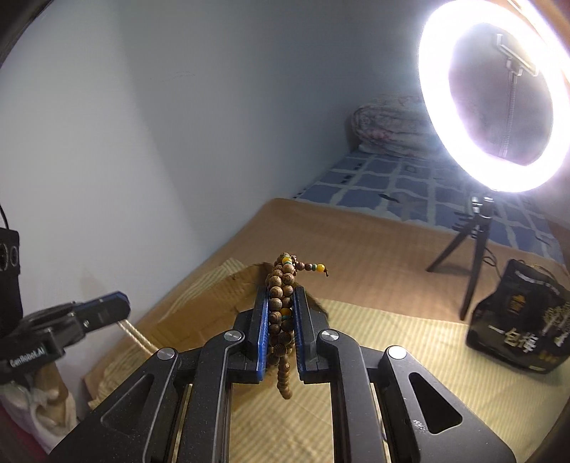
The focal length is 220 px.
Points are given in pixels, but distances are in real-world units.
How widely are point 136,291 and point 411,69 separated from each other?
1529 millimetres

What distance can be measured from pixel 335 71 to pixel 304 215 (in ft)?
2.54

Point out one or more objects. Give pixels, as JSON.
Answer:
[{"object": "rope", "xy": [135, 334]}, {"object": "tripod", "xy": [487, 99]}, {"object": "black printed bag", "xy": [520, 321]}, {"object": "brown wooden bead strand", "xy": [280, 303]}]

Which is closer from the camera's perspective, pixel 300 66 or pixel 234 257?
pixel 234 257

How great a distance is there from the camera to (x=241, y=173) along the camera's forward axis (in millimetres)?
557

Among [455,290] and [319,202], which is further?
[319,202]

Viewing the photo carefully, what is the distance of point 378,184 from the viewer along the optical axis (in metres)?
0.71

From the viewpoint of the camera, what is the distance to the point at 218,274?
17.90 inches

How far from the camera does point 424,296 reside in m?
0.32

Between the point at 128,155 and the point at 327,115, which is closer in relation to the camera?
the point at 128,155

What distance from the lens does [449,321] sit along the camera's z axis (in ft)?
0.86

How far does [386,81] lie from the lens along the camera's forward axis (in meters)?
0.91

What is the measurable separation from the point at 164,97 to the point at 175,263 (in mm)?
366

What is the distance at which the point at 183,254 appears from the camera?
47.5cm

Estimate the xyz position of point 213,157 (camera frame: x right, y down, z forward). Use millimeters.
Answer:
(-157, -185, 476)

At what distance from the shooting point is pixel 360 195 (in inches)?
26.04

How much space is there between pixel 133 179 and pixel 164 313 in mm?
278

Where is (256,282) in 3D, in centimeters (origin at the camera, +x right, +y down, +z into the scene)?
(-4.4, 8.3, 38.9)
